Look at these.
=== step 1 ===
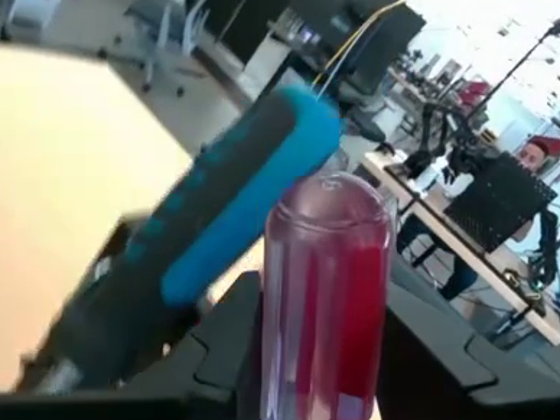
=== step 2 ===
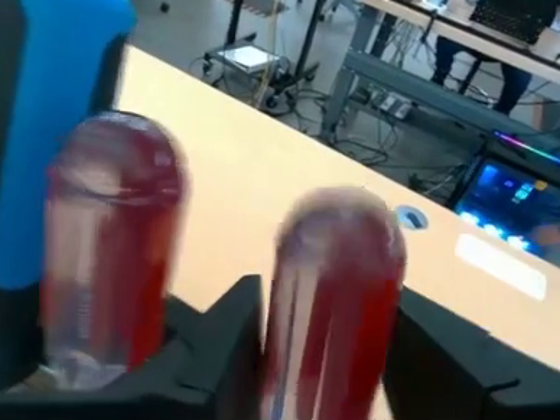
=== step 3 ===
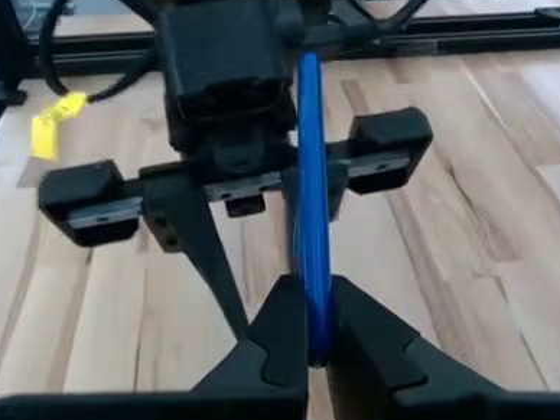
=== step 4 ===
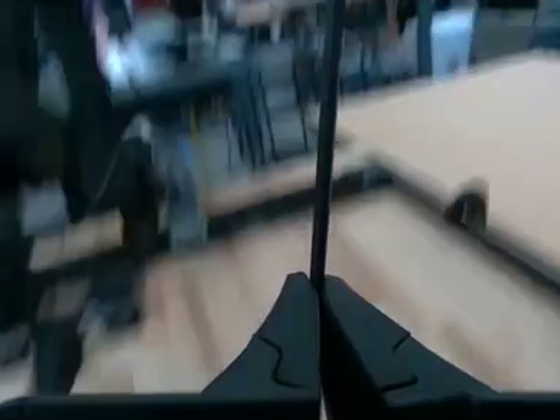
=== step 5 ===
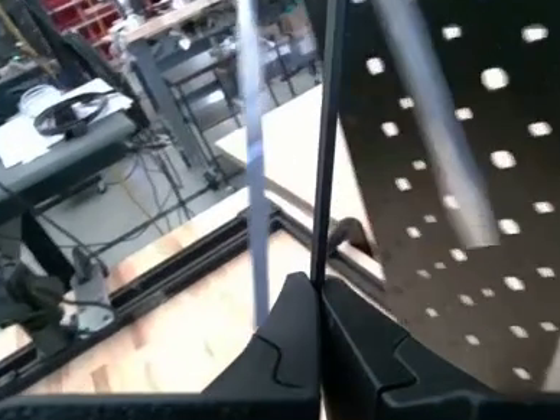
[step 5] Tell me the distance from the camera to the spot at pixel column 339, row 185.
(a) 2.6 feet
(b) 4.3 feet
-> a
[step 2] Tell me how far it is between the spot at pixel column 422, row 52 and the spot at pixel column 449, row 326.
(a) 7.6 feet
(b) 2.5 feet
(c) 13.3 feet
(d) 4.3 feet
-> a
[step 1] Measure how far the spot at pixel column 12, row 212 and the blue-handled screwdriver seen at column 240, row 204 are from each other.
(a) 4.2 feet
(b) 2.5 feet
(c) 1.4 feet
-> b
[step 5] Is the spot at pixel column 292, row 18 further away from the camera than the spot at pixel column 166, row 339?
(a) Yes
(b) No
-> a
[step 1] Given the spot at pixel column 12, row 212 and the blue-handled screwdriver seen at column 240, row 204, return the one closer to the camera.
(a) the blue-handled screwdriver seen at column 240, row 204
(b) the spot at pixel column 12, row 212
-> a
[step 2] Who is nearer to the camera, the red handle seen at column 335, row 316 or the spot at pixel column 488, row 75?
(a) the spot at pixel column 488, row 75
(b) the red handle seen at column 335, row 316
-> b
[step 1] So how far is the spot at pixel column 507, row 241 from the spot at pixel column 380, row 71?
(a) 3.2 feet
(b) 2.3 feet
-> a
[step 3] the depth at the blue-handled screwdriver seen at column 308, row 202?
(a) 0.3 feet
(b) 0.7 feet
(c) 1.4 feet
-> a
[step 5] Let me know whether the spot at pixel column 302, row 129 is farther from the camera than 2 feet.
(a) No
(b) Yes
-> b
